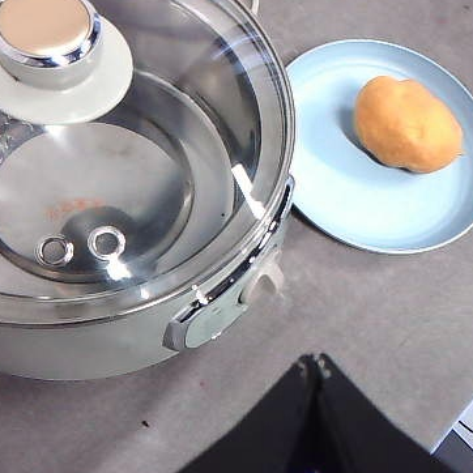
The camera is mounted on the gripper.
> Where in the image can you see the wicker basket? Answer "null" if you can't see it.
null
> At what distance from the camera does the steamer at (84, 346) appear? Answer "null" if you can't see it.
29.9 centimeters.
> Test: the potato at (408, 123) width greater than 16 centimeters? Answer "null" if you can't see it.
Nope.
